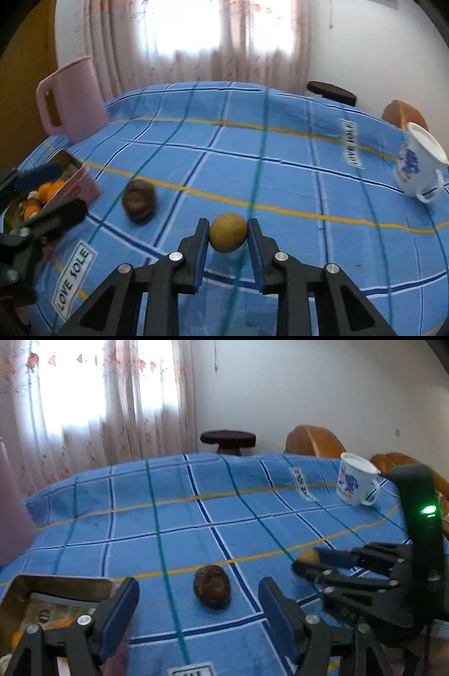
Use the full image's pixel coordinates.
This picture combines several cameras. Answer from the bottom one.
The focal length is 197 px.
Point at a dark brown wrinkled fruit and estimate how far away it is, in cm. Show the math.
Pixel: (211, 590)
Edges: (193, 589), (231, 586)
Apparent span = sqrt((231 - 193)**2 + (589 - 586)**2) = 38 px
Real span ~ 3.5 cm
Distance = focal length * real span / apparent span = 197 * 3.5 / 38 = 18.1 cm
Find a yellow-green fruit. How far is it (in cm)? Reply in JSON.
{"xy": [309, 556], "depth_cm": 17.8}
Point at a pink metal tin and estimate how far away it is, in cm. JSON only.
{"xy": [42, 582], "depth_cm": 16.1}
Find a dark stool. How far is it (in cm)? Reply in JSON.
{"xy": [227, 439], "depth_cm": 182.4}
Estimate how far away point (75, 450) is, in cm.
93.8
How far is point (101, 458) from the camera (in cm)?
111.4
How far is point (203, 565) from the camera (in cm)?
22.8
